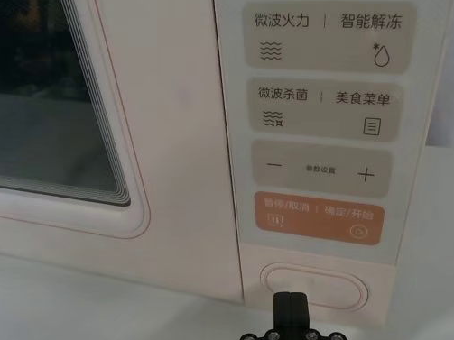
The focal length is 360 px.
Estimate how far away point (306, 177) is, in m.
0.155
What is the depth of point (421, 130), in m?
0.133
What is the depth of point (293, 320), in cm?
14.8
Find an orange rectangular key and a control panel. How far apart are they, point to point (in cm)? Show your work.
Orange rectangular key: at (319, 219), depth ~ 16.5 cm
Control panel: at (321, 123), depth ~ 14.0 cm
Gap across the image ~ 4.1 cm
Depth gap = 16.5 - 14.0 = 2.5 cm
Total distance = sqrt(gap across the image**2 + depth gap**2) = sqrt(4.1**2 + 2.5**2) = 4.8 cm
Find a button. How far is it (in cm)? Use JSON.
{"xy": [314, 287], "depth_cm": 19.1}
